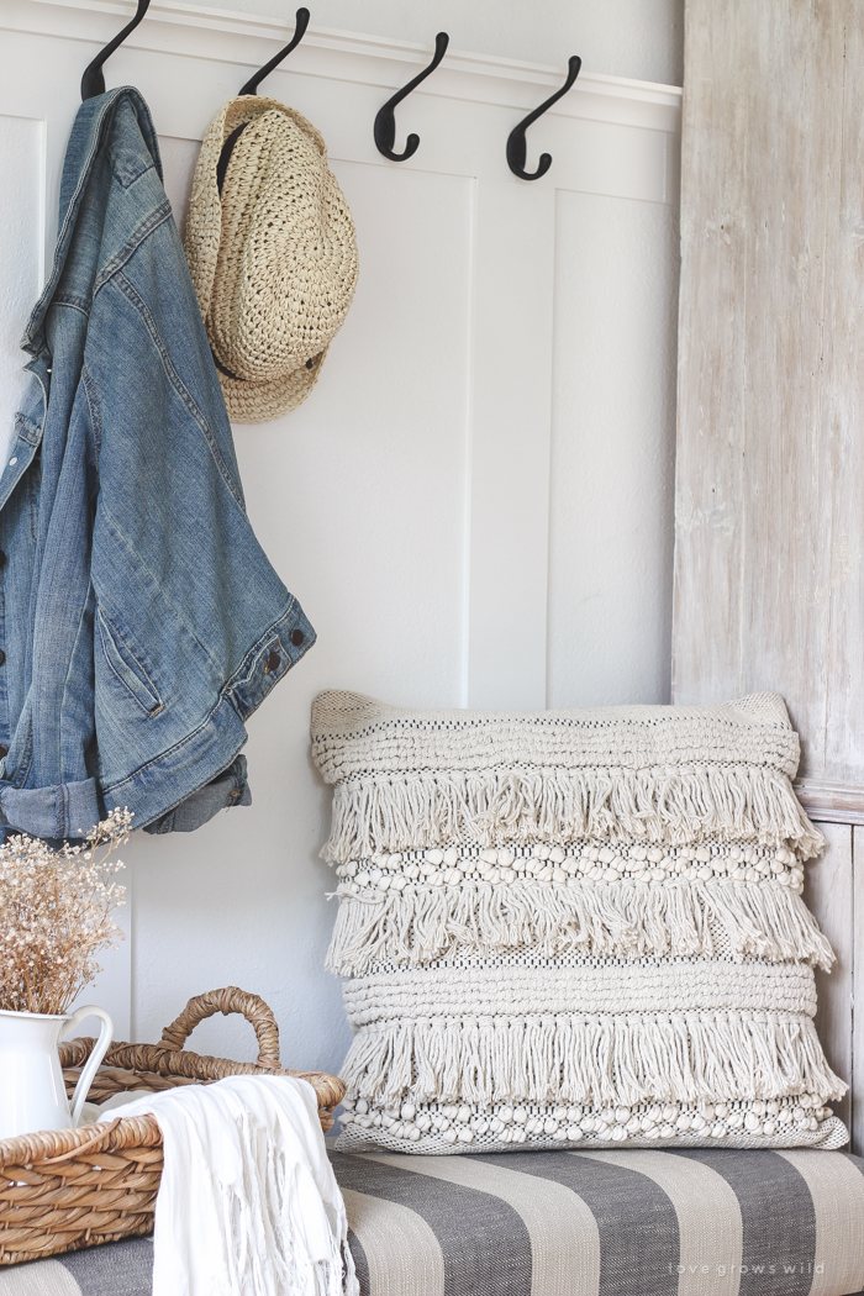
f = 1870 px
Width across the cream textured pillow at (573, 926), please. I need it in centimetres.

52.9 cm.

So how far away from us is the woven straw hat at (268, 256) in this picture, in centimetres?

170.7 cm.

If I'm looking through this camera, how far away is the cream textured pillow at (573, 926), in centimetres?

171.3 cm.

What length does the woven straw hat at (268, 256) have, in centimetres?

29.6 cm.

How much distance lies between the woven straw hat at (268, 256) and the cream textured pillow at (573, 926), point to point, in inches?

26.5 in.

